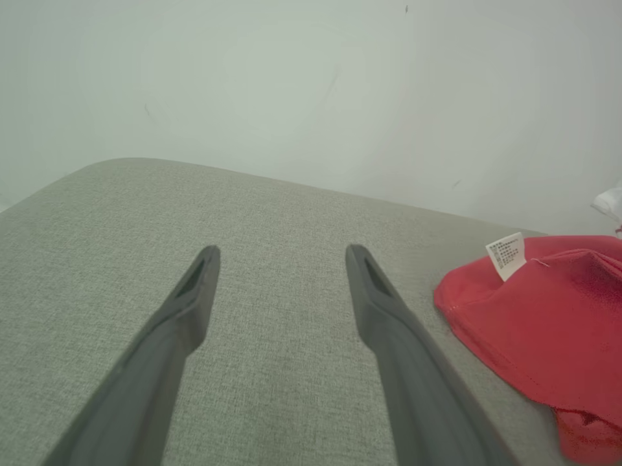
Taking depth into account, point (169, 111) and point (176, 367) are 0.584 m apart.
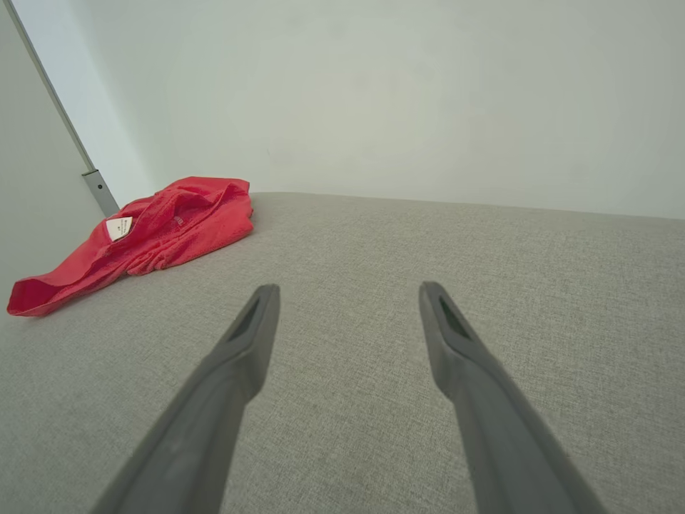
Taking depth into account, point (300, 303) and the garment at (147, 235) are 0.246 m apart.
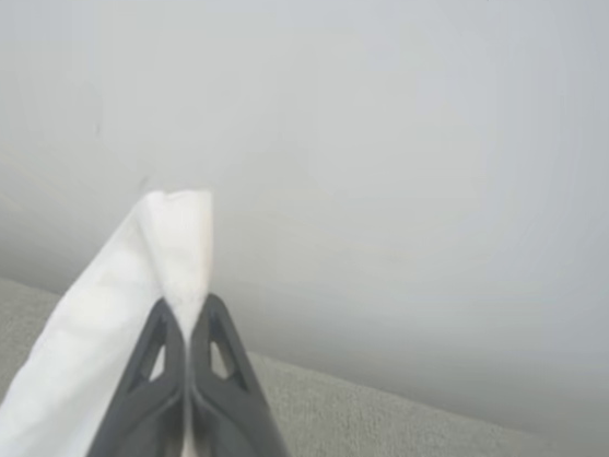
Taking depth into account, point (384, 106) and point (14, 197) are 0.280 m apart.
